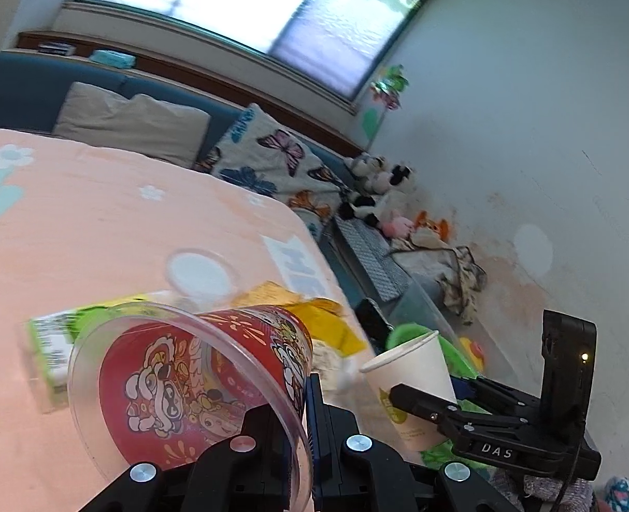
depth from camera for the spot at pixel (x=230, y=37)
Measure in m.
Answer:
Close to 1.616 meters.
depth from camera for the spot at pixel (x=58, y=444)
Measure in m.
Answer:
Close to 0.126 meters.
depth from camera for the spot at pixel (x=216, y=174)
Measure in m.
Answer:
Close to 1.144 meters.
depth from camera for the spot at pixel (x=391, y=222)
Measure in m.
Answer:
Close to 1.377 meters.
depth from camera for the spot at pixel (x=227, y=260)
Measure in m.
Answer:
Close to 0.403 meters.
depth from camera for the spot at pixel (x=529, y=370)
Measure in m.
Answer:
Close to 0.848 meters.
